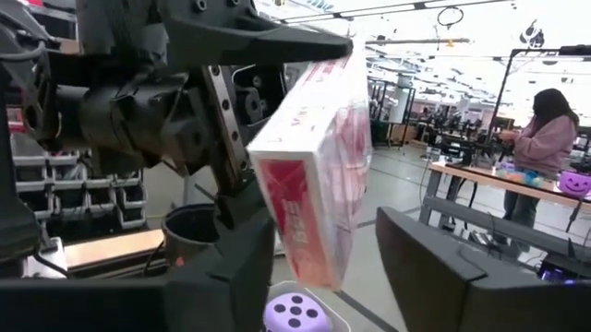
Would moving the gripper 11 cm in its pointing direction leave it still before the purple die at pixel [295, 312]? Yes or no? Yes.
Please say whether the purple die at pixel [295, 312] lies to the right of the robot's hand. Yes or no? No.
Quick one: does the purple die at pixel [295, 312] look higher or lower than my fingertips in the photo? Lower.
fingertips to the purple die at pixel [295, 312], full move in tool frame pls 1.2 cm to the left, then 28.2 cm down, then 22.3 cm forward.
